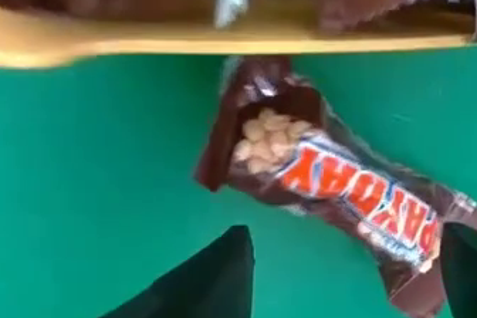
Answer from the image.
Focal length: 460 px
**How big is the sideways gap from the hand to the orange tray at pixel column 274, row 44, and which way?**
16 millimeters to the left.

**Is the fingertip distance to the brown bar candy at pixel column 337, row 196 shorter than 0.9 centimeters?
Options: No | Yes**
No

